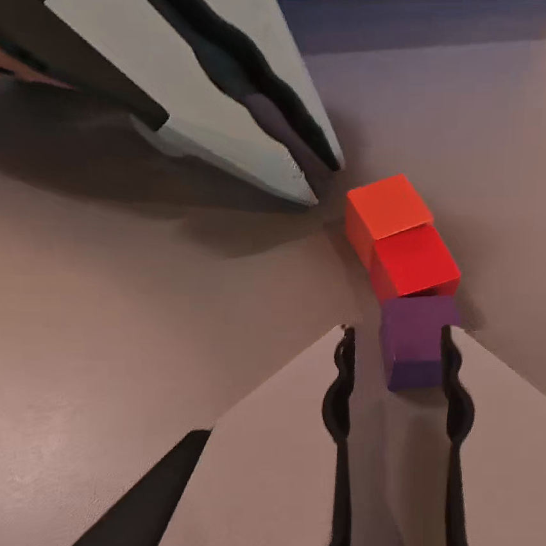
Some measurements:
What's the distance to the spot at pixel (293, 497) from the camera position, in millimeters? Answer: approximately 77 millimetres
Checking: how far is the spot at pixel (528, 76) from the spot at pixel (380, 430), in millimeters? Answer: approximately 213 millimetres
What depth does the camera see the spot at pixel (114, 164) at, in millimeters? Answer: approximately 259 millimetres
